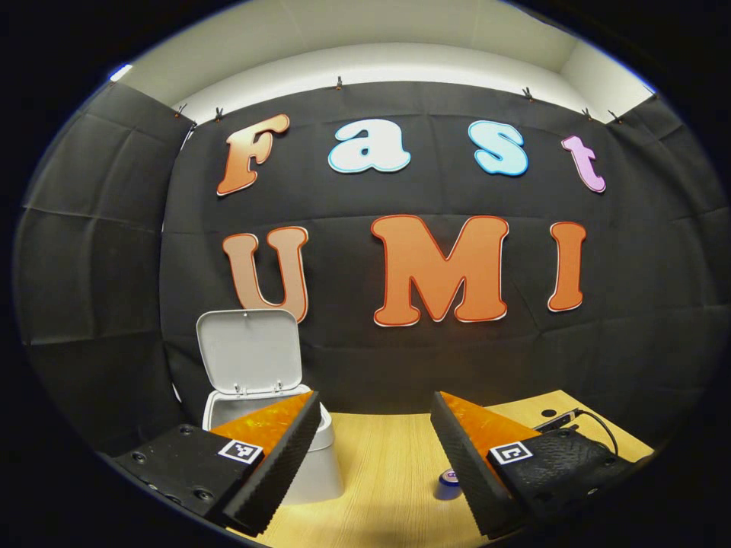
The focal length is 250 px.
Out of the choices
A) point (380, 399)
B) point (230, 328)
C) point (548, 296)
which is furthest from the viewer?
point (380, 399)

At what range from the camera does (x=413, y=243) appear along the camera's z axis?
656 mm

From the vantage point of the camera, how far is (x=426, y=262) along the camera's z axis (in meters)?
0.653

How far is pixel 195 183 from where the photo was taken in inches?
31.10

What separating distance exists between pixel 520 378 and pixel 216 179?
4.710ft

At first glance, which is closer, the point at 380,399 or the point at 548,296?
the point at 548,296

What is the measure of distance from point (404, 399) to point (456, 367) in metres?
0.213

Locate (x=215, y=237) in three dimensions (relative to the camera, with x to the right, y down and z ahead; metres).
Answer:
(-0.563, -0.159, 0.784)

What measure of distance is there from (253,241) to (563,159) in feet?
3.797

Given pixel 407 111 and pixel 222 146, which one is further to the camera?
pixel 222 146

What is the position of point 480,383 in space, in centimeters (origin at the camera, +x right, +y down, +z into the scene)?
(37.6, 41.2, 66.4)

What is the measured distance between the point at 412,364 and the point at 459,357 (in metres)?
0.149

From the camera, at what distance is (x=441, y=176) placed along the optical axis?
66.3 cm

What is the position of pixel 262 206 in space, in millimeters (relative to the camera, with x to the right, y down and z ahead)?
(-354, -262, 753)

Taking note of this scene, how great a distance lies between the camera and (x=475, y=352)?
0.662m

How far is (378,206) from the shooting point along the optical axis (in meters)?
0.693

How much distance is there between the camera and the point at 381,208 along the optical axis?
2.268 feet

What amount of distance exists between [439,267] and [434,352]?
0.294 m

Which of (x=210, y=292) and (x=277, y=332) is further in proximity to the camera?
(x=210, y=292)

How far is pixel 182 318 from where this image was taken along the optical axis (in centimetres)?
73.5

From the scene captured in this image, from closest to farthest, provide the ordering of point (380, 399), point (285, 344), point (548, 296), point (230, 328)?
1. point (230, 328)
2. point (285, 344)
3. point (548, 296)
4. point (380, 399)

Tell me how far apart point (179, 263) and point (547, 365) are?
1428 millimetres

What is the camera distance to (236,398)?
42.9 centimetres
